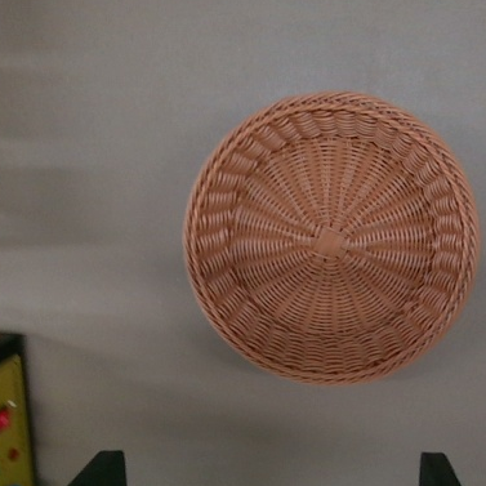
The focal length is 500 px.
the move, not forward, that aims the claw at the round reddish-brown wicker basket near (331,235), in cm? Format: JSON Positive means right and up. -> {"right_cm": 3.3, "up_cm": 5.8}
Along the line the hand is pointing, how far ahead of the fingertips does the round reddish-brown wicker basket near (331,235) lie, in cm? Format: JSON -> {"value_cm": 38.7}
